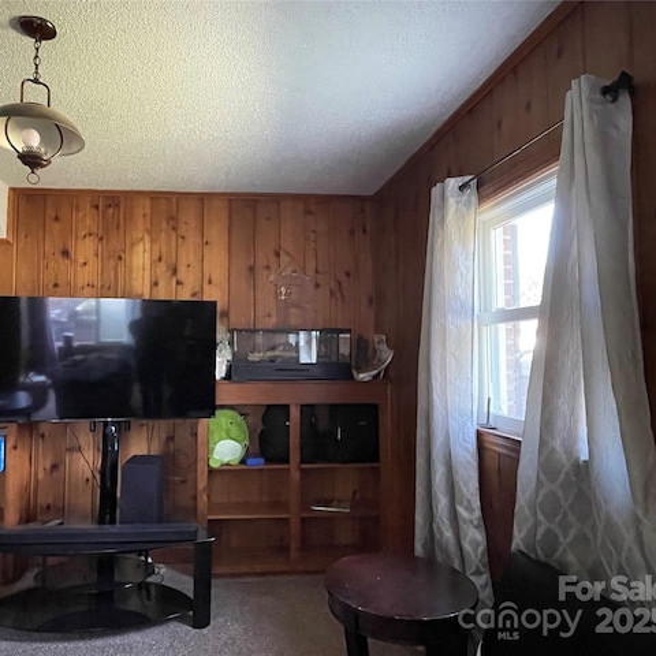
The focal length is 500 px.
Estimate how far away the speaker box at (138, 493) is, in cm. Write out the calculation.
Edges: (142, 454), (140, 523)
Real span ≈ 35.6 cm
Span in pixels = √((142 − 140)² + (523 − 454)²) = 69 px
Depth = focal length × real span / span in pixels = 500 × 35.6 / 69 = 258.0 cm
